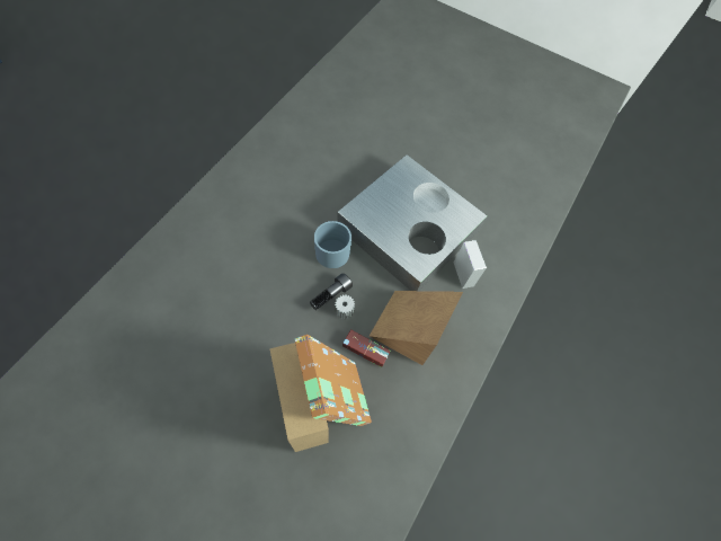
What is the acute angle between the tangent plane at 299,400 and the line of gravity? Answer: About 90 deg.
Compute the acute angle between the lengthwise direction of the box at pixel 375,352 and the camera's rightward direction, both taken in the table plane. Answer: About 28 deg.
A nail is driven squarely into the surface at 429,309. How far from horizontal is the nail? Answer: About 42 deg.
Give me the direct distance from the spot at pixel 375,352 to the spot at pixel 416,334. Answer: About 0.07 meters.
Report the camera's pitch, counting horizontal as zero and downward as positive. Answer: About 63 deg.
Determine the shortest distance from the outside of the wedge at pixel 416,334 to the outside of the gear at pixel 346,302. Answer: About 0.03 meters.
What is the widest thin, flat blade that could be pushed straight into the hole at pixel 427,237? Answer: About 0.05 meters.
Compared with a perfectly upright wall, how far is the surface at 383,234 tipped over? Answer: About 90 deg.
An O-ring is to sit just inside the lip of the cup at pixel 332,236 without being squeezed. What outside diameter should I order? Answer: About 0.05 meters.
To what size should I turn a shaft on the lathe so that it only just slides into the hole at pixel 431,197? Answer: About 0.05 meters.
